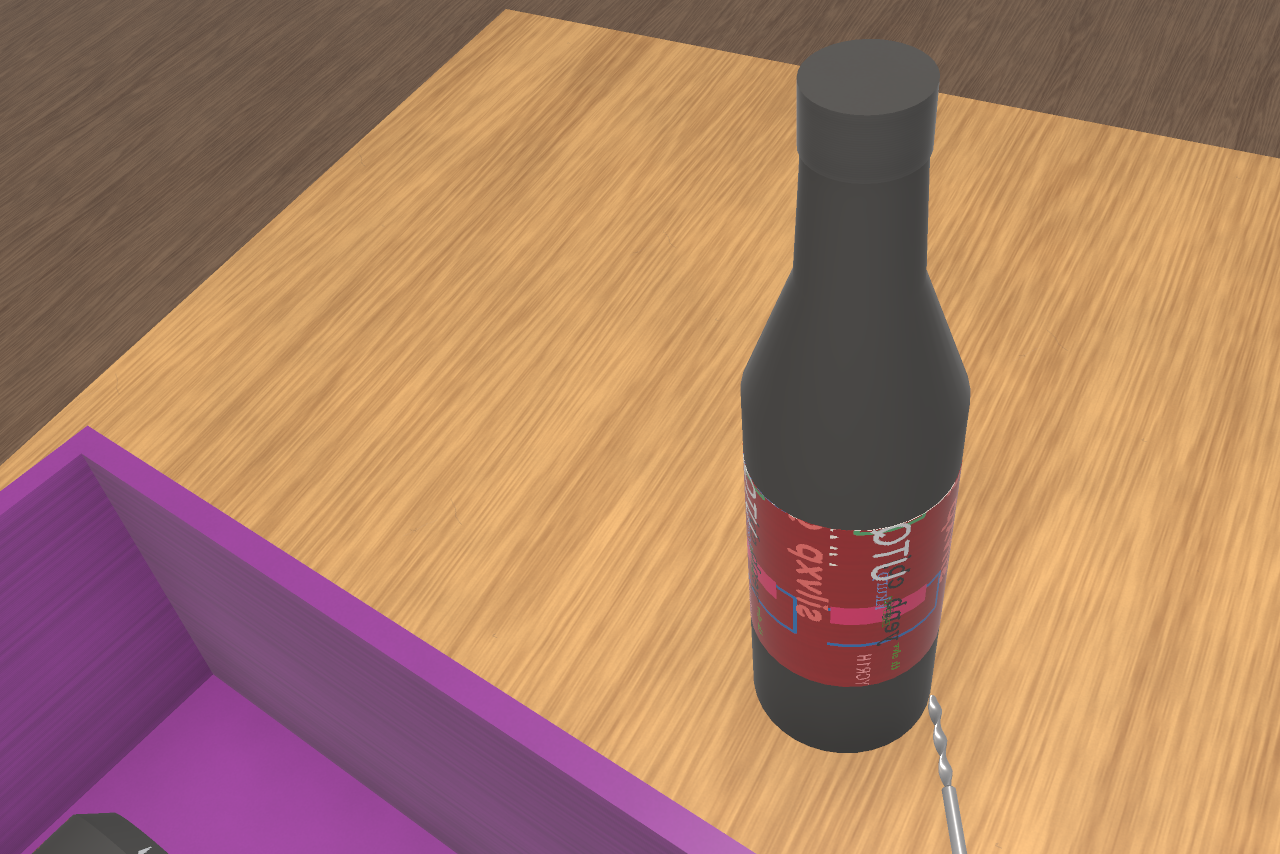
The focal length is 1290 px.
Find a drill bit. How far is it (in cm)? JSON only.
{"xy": [946, 781], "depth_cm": 40.5}
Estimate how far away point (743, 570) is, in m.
0.473
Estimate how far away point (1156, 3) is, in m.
2.406
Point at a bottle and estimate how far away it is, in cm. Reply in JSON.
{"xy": [854, 416], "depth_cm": 31.2}
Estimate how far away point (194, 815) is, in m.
0.420
